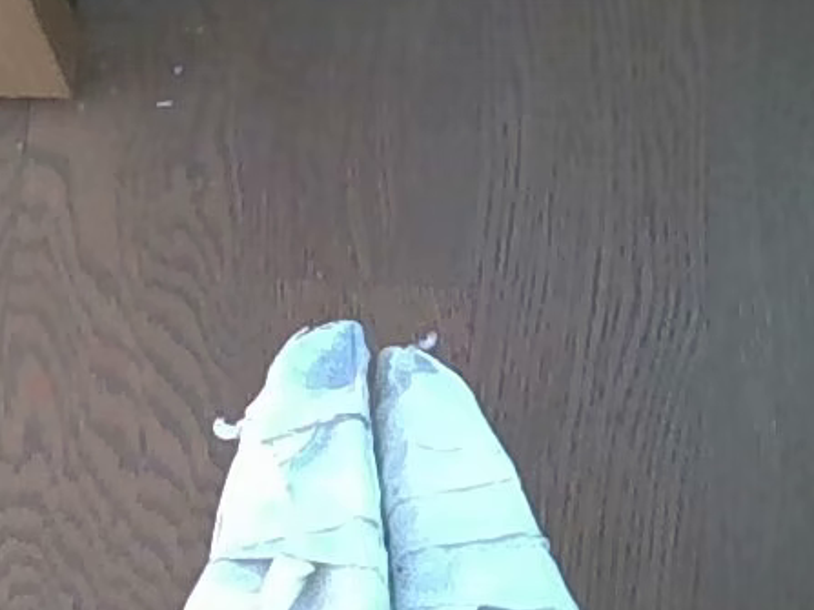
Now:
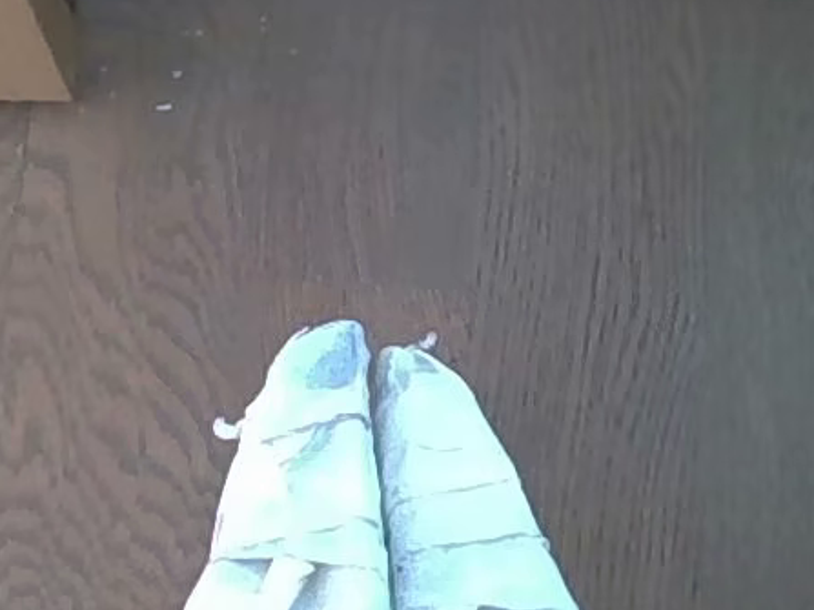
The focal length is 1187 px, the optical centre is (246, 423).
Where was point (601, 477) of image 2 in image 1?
[603, 475]
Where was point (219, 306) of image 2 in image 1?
[220, 303]
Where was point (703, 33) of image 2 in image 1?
[706, 29]
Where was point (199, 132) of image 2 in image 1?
[200, 128]
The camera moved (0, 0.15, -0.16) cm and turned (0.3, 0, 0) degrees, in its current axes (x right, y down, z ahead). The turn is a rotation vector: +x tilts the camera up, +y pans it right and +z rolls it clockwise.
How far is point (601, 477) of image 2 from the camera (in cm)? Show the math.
In image 1: (603, 475)
Lens distortion: small
Without the rotation = (603, 475) rotated by (-0.3, 0, 0) degrees = (603, 481)
Parallax in y = 481 - 477 = 4 px, too small to triangulate
Estimated depth ≈ 64.4 cm
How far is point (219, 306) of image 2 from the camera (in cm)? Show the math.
In image 1: (220, 303)
Lens distortion: small
Without the rotation = (220, 303) rotated by (-0.3, 0, 0) degrees = (220, 309)
Parallax in y = 309 - 306 = 3 px, too small to triangulate
Estimated depth ≈ 66.9 cm
